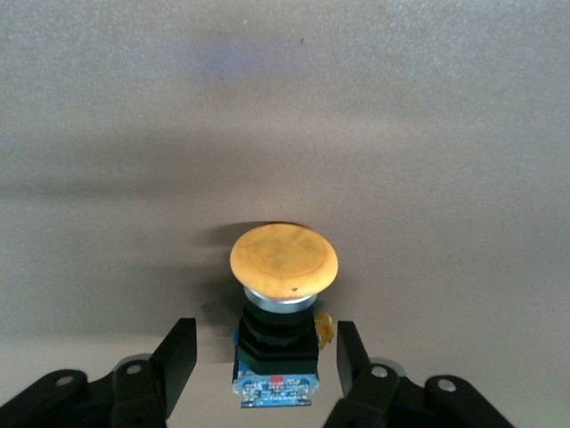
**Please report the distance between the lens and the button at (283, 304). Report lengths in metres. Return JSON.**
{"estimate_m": 0.120}

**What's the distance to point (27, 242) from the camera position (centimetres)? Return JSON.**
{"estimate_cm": 13.5}

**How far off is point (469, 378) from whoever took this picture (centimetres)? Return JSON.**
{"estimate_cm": 19.4}

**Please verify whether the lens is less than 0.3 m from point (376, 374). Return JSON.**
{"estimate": true}

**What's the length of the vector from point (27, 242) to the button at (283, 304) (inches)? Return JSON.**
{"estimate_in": 4.1}

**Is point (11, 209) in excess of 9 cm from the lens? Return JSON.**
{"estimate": true}

